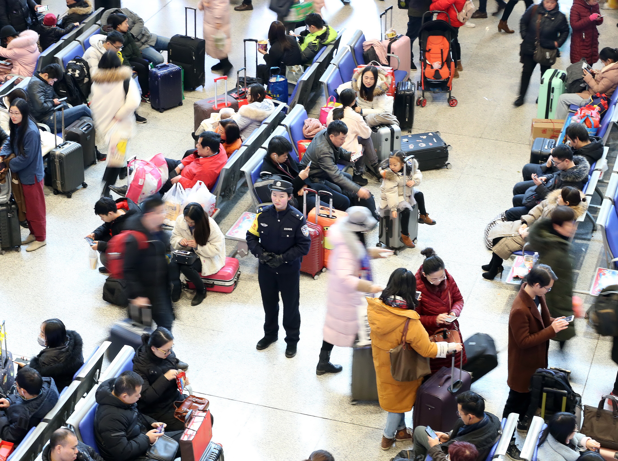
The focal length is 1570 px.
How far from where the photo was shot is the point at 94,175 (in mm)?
20500

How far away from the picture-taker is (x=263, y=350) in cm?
1497

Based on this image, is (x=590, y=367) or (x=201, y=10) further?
(x=201, y=10)

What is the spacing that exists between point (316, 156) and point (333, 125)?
565mm

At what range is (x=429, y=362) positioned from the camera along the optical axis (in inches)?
488

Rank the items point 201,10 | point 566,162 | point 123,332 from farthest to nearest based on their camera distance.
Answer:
point 201,10 → point 566,162 → point 123,332

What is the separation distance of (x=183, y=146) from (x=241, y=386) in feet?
26.4

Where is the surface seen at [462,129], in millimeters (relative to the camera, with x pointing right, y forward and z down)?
(2223, 22797, -1469)

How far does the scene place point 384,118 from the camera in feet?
65.3

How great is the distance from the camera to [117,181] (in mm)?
20047

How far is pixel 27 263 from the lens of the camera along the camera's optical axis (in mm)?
17391

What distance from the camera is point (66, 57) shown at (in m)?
22.1

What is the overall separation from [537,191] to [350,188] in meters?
2.16

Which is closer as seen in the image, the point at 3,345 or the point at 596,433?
the point at 596,433

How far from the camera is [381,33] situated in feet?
84.5

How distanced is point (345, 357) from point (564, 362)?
2.03 metres

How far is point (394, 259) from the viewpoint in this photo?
17.5m

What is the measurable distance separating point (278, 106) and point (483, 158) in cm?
292

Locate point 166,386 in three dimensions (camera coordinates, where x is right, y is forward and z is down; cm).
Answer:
(-108, 1186, 118)

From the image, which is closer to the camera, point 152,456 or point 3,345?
point 152,456

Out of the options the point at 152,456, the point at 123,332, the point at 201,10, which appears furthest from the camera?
the point at 201,10

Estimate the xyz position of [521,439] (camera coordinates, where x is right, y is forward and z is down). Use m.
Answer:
(1.73, 12.80, 1.71)

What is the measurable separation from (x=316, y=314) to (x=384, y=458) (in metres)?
3.55
